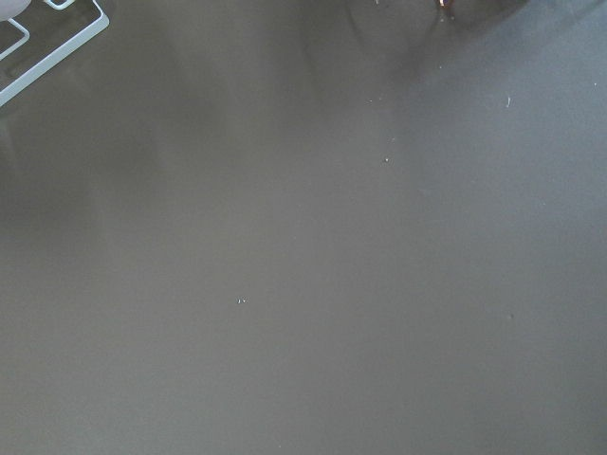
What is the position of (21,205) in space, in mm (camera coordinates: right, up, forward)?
(-232, 21, 362)

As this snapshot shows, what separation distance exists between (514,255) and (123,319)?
0.342 metres

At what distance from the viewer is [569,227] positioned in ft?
1.292

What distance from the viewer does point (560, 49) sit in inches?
15.34

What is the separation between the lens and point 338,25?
376 millimetres

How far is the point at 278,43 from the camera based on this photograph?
373 mm

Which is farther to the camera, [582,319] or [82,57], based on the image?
[582,319]

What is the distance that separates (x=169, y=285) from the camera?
371 mm

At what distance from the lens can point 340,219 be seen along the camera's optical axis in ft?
1.246

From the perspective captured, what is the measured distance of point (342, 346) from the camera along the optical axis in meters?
0.382

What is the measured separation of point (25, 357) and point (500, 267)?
0.412 m

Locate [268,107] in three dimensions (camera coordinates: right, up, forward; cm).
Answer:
(-3.0, 10.4, 37.3)

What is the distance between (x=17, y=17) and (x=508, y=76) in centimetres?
41.5

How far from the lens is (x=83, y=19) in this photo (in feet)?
1.178

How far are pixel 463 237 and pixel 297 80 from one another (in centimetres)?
19.8

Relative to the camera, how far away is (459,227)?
1.269ft

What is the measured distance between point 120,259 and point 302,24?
0.250 metres

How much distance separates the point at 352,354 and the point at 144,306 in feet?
0.595

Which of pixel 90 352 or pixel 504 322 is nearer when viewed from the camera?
pixel 90 352

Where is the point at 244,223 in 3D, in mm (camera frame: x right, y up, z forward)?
(-51, 6, 374)
